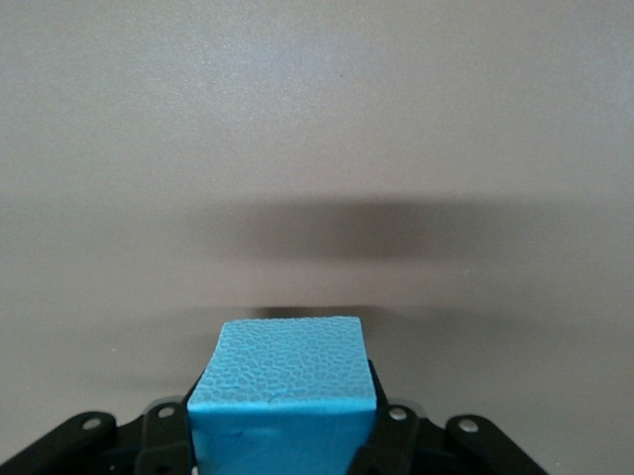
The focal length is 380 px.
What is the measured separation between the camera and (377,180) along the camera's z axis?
187 millimetres

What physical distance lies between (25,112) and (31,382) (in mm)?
149

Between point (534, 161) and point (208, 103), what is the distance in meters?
0.158

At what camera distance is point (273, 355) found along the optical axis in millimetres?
144

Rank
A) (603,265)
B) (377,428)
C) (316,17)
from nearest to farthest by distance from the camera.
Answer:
(377,428) → (316,17) → (603,265)

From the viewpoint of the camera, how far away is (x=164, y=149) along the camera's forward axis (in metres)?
0.185

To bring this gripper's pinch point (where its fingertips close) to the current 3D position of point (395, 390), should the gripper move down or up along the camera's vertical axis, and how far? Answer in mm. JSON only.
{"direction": "down", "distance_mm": 25}

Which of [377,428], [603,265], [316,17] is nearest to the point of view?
[377,428]

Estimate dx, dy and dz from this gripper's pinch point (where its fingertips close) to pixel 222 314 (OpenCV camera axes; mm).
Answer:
(-41, -20, 41)

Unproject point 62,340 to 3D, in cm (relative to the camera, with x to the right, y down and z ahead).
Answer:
(-14.2, 5.6, 21.0)

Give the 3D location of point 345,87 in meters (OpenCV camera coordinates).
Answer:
(0.012, -0.070, 0.177)

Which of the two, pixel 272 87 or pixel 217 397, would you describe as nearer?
pixel 217 397

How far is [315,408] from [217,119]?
0.444 ft

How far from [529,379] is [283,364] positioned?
15.1cm

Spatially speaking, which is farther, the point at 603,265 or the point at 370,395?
the point at 603,265

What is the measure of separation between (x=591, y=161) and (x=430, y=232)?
8.3 cm

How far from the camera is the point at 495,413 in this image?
0.706 feet

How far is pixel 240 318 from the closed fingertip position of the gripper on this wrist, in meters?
0.054

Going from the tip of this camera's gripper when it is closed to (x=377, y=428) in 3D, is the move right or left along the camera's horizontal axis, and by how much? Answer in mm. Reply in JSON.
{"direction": "right", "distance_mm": 27}

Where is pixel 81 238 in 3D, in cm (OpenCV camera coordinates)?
(-12.3, 0.0, 19.6)

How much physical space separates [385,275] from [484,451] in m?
0.108

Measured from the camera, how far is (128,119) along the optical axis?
0.182m

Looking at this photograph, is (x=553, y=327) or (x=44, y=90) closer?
(x=44, y=90)

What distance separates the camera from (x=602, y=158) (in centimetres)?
18.2

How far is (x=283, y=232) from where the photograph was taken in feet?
0.635

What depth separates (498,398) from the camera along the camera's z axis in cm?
21.3

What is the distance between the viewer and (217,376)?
0.132m
